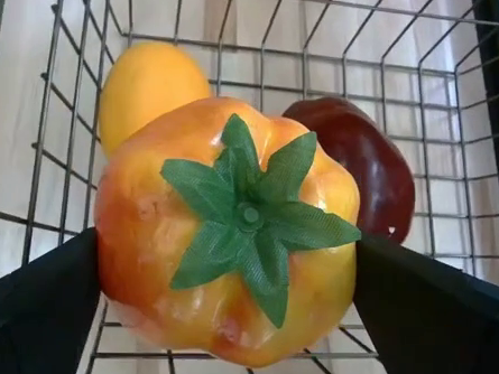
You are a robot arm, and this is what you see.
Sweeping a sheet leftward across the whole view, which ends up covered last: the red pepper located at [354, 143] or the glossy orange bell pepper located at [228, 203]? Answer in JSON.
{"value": "the glossy orange bell pepper"}

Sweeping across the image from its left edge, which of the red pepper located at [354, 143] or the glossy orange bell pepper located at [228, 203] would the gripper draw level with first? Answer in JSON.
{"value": "the glossy orange bell pepper"}

